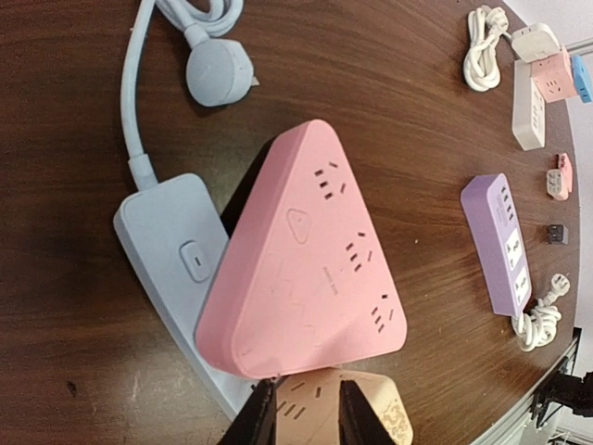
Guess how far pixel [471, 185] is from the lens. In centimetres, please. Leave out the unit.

27.1

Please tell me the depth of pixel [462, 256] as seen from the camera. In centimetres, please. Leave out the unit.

27.2

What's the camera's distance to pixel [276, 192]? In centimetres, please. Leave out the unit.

13.8

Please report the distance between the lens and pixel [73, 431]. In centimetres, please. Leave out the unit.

12.3

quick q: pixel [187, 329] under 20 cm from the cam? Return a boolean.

true

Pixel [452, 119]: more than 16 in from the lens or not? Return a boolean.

false

